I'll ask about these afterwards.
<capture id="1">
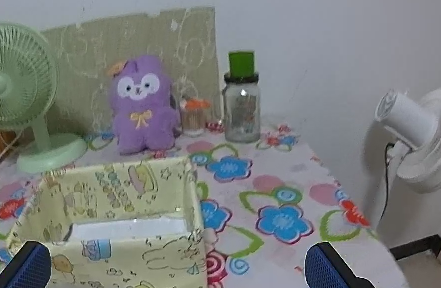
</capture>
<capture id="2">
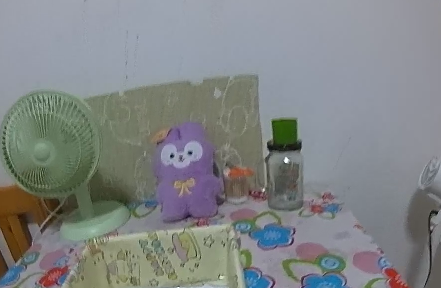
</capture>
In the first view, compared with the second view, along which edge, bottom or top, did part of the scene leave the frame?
Top
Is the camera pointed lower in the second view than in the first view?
No
